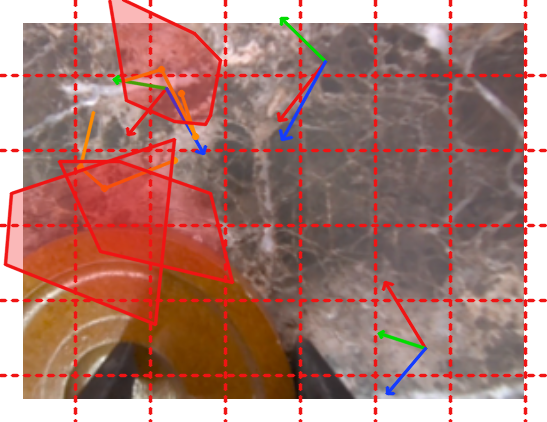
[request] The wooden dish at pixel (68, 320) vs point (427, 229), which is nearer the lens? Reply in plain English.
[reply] Comparing how far the wooden dish at pixel (68, 320) and point (427, 229) are from the camera, the nearer is the wooden dish at pixel (68, 320).
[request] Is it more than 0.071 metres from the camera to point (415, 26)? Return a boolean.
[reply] true
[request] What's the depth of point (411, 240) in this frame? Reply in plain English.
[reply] The camera sees point (411, 240) at a depth of 0.108 metres.
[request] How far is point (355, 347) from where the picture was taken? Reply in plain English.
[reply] Seen from the camera, point (355, 347) lies at a depth of 0.108 metres.
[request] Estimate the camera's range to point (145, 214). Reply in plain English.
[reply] Point (145, 214) has a depth from the camera of 0.094 metres.
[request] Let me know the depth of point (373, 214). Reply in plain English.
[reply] In this image, the depth of point (373, 214) is roughly 0.105 metres.
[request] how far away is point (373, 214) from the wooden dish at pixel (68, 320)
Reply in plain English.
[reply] The 3D distance between the wooden dish at pixel (68, 320) and point (373, 214) comes to 0.104 metres.
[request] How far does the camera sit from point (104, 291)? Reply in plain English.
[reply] Relative to the camera, point (104, 291) sits at a depth of 0.085 metres.
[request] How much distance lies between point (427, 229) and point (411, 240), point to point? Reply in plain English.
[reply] The vector from point (427, 229) to point (411, 240) has a length of 0.006 metres.
